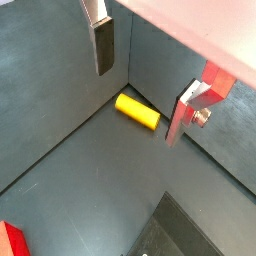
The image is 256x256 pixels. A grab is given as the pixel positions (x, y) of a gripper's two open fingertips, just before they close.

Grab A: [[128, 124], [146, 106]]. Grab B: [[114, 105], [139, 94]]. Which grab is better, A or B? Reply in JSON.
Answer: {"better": "A", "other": "slips"}

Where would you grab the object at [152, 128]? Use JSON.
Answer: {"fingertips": [[131, 127], [145, 104]]}

